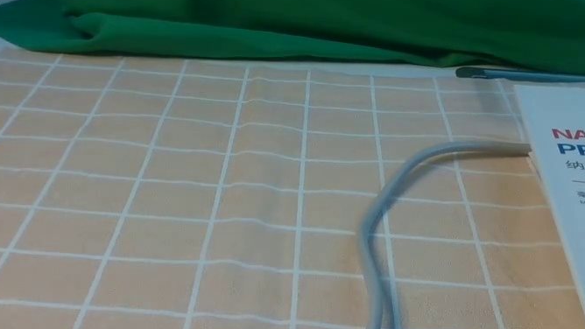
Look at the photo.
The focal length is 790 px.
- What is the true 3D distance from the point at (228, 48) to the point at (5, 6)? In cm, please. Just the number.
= 17.6
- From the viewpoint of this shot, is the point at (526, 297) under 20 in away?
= yes
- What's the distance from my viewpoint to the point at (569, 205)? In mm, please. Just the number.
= 369
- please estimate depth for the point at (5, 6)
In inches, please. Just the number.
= 23.9
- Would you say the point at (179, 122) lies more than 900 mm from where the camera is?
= no
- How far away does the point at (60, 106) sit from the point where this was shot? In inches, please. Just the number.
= 19.1
